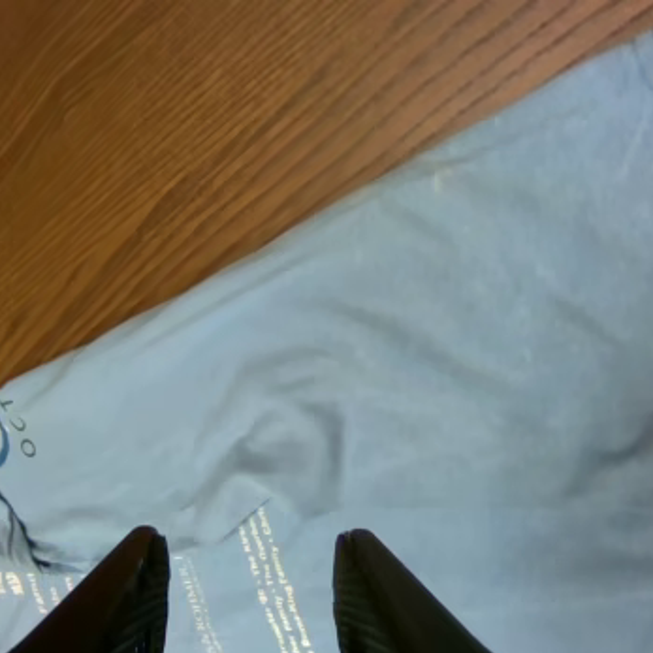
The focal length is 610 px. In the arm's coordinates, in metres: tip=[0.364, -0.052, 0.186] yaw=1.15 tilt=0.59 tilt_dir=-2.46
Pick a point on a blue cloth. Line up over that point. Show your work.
Blue cloth: at (507, 373)
Where the gripper would land: (484, 351)
Offset right in the picture ≈ 0.009 m
Offset up in the picture ≈ -0.008 m
Picture right, in the arm's axes = (cos(yaw), sin(yaw)) = (cos(1.15), sin(1.15)) = (0.408, 0.913)
Picture up, in the arm's axes = (-sin(yaw), cos(yaw)) = (-0.913, 0.408)
Move = offset right × picture right + offset up × picture up = 0.009 × (0.408, 0.913) + (-0.008) × (-0.913, 0.408) = (0.011, 0.005) m
Goal = tip + move = (0.364, -0.052) + (0.011, 0.005) = (0.375, -0.047) m
Length of the move = √(0.011² + 0.005²) = 0.012 m
Lined up already (within 0.02 m)? 0.012 < 0.02, so yes
